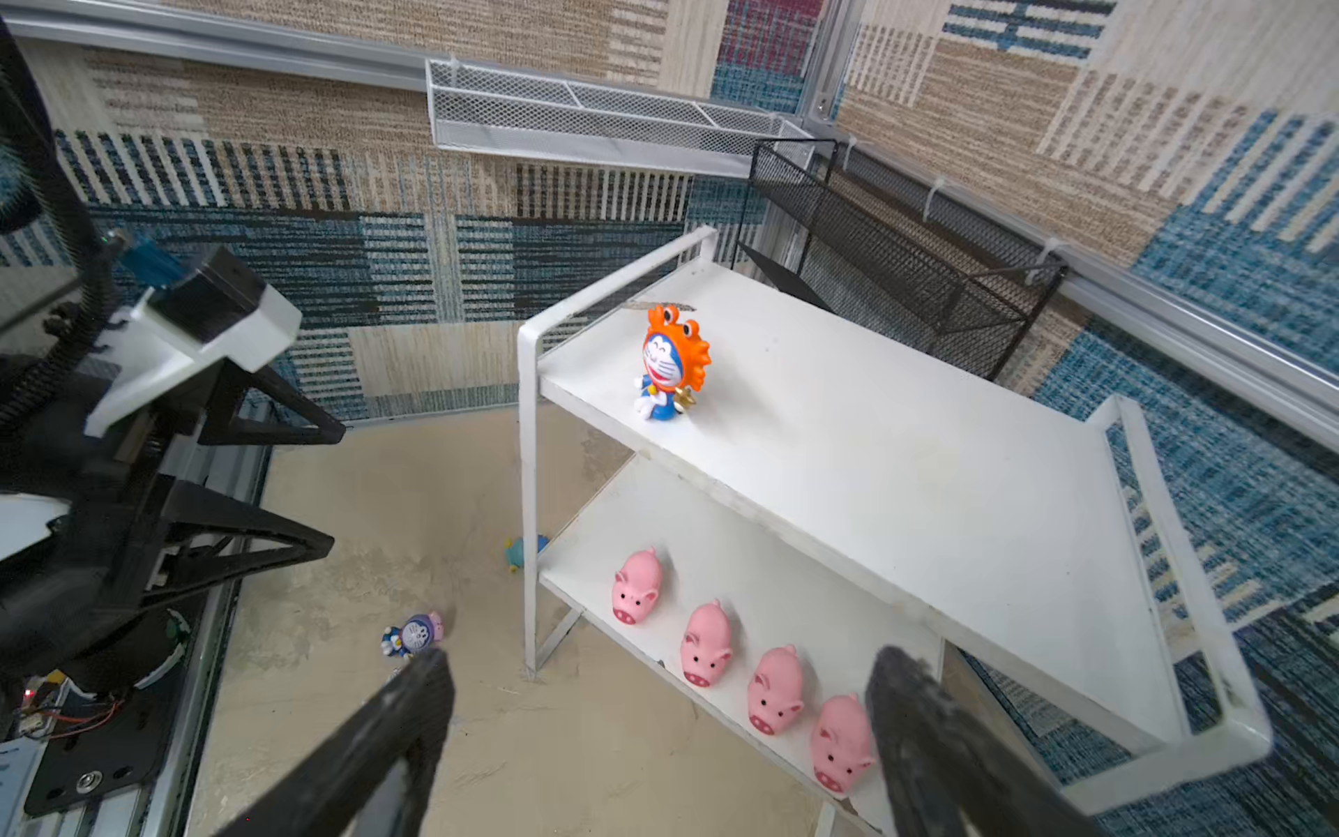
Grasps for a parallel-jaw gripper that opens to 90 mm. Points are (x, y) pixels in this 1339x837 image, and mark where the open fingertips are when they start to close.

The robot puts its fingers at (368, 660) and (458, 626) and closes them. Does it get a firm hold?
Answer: Yes

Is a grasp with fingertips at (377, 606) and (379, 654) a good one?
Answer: No

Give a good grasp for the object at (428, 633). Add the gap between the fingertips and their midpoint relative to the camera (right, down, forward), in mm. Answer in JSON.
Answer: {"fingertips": [[413, 677], [414, 606]], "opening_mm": 66, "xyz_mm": [-237, 204, 449]}

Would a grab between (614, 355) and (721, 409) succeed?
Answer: Yes

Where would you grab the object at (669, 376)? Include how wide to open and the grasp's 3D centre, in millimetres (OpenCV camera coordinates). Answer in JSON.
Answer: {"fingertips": [[610, 337], [731, 426]], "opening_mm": 78, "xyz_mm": [2, -15, 223]}

